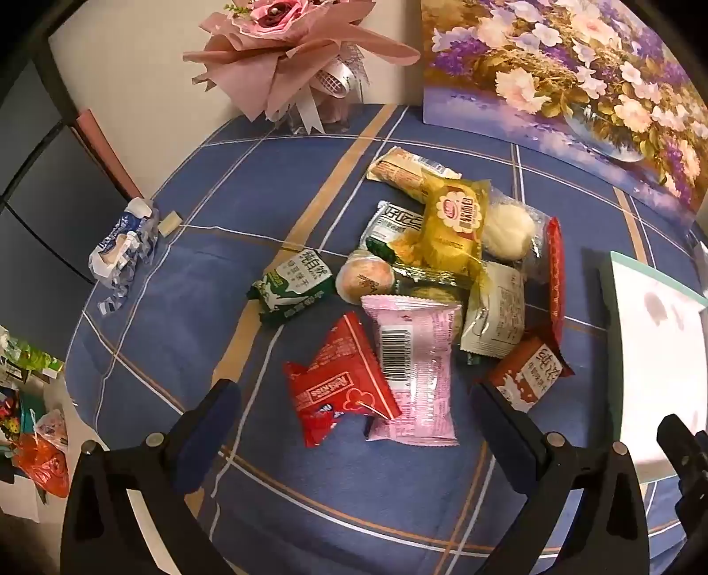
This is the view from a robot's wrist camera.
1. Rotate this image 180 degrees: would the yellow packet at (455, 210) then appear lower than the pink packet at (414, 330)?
yes
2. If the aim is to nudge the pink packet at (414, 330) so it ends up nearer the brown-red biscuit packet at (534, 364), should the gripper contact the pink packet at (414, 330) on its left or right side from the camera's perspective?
left
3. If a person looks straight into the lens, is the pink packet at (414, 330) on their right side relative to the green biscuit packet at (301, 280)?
no
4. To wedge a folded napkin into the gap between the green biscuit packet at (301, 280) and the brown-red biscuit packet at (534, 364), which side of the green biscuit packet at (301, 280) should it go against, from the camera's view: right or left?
right
